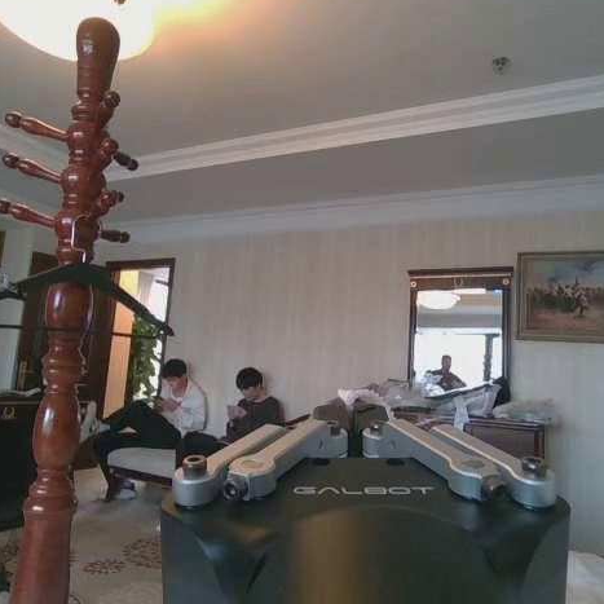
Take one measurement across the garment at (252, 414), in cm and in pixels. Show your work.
Physical span ≈ 42.1 cm
Endpoints: (228, 423), (279, 405)
Span in pixels = √((279 − 228)² + (423 − 405)²) = 54 px
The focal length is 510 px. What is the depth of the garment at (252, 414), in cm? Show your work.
Distance from the camera = focal length × physical span ÷ span in pixels = 510 × 42.1 ÷ 54 = 397.6 cm
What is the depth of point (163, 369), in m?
4.358
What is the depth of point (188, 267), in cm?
488.9
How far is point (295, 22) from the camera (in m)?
2.273
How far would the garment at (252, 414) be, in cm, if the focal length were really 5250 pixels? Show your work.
Distance from the camera = focal length × physical span ÷ span in pixels = 5250 × 42.1 ÷ 54 = 4093.1 cm
